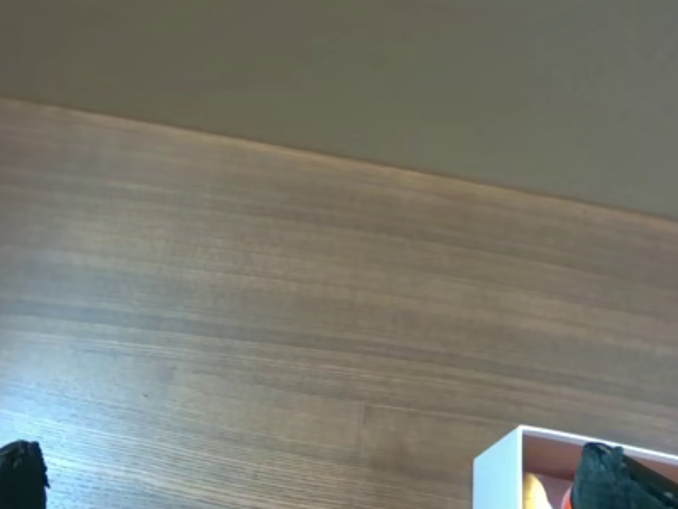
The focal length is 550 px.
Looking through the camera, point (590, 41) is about 48.6 centimeters away.
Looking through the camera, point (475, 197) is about 62.3 centimeters away.
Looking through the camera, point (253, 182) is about 59.6 centimeters away.
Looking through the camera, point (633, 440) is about 47.8 centimeters away.
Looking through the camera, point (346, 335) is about 50.3 centimeters away.
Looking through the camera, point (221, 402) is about 45.0 centimeters away.
